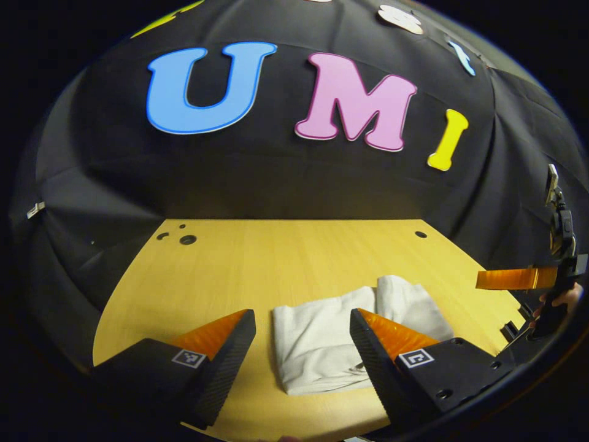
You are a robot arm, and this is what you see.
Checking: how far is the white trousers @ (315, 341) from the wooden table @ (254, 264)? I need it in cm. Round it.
25cm
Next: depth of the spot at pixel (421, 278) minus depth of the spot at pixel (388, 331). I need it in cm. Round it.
34cm
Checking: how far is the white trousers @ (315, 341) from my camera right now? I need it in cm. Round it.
26cm
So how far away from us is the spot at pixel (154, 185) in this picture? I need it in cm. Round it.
45cm
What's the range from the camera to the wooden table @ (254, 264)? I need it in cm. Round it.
45cm
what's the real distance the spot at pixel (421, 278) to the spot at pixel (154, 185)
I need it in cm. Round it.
79cm
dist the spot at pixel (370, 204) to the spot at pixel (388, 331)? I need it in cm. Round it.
61cm
